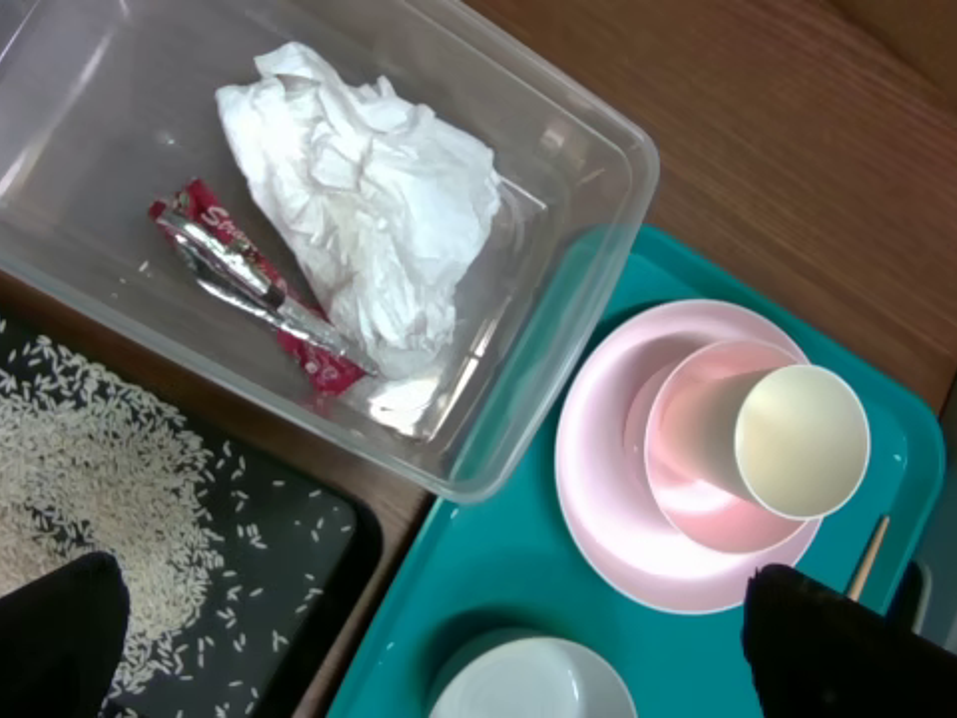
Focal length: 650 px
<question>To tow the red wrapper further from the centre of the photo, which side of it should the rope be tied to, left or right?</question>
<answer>left</answer>
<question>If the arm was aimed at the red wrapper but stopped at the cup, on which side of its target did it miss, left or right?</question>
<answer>right</answer>
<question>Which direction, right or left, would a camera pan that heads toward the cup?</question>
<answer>right</answer>
